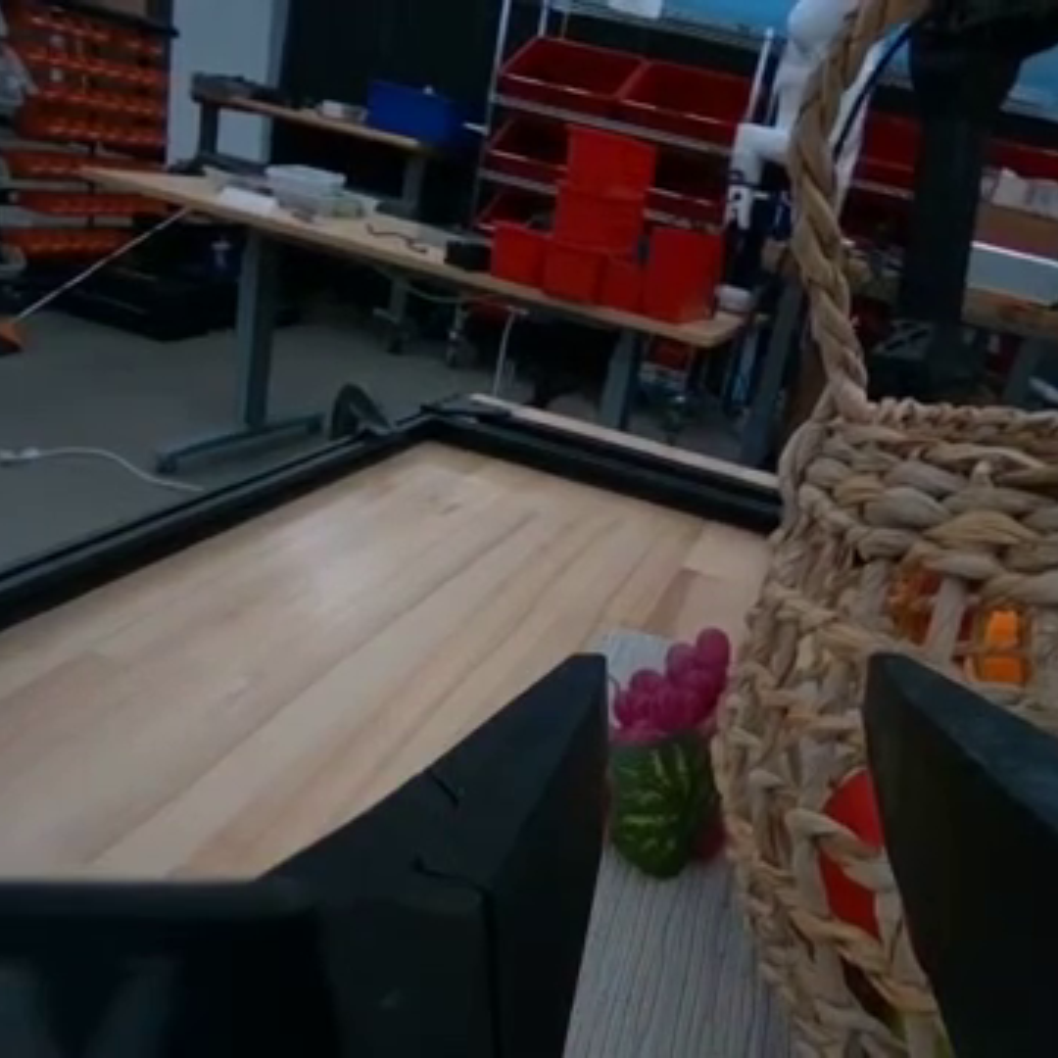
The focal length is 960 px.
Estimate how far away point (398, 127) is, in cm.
403.0
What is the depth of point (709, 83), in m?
3.77
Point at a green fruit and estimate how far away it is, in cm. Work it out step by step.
Position in the image: (665, 803)
Endpoints: (650, 745), (674, 875)
Size in the image = √((674 - 650)² + (875 - 745)²) = 132 px
Physical size ≈ 5.0 cm
Depth = focal length × physical size / size in the image = 960 × 5.0 / 132 = 36.4 cm
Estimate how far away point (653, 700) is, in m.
0.39
